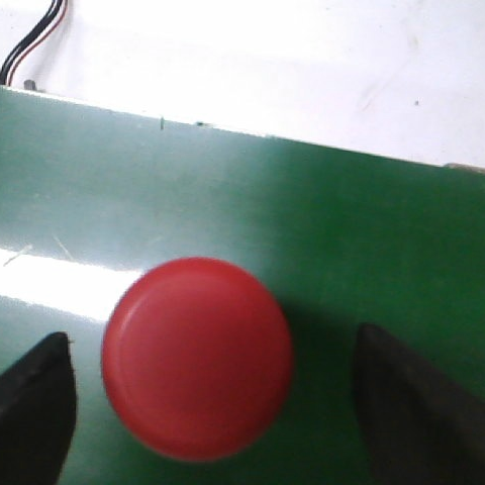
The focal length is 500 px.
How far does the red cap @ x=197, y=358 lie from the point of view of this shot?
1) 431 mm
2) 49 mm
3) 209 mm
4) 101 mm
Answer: 4
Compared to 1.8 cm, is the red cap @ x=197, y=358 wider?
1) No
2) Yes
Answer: 2
